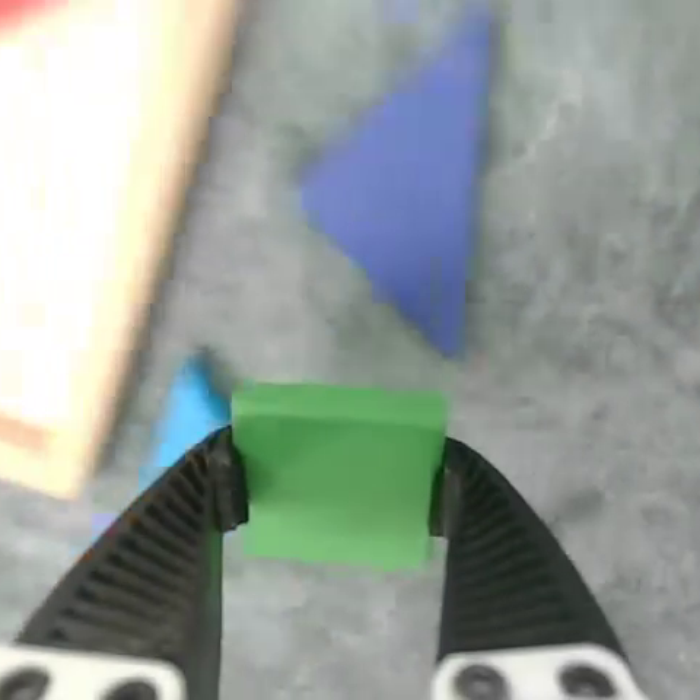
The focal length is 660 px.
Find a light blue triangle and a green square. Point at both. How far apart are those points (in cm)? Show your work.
Light blue triangle: at (185, 416), depth ≈ 14.3 cm
Green square: at (337, 439), depth ≈ 11.6 cm
Difference in the image plane ≈ 3.4 cm
Depth difference = 14.3 - 11.6 = 2.7 cm
Straight-line distance = √(difference in the image plane² + depth difference²) = √(3.4² + 2.7²) = 4.3 cm
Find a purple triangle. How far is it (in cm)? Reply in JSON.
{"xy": [414, 219], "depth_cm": 12.7}
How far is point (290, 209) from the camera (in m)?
0.134
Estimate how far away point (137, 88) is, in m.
0.122
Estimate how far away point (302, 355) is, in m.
0.147
